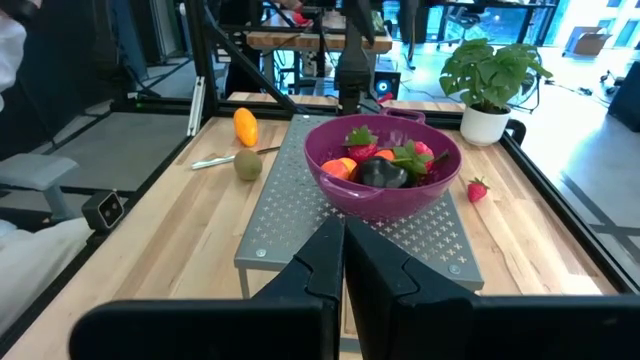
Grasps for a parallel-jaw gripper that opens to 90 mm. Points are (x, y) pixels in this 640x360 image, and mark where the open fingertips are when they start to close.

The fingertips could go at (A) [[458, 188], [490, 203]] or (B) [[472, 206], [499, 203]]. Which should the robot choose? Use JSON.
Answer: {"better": "A", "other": "misses"}

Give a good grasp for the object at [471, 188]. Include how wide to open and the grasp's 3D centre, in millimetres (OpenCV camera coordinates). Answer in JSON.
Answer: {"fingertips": [[460, 190], [490, 199]], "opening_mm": 53, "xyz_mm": [283, 31, 586]}

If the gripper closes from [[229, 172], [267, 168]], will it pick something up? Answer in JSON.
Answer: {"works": true}

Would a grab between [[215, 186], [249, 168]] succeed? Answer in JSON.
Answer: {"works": false, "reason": "finger_hits_object"}

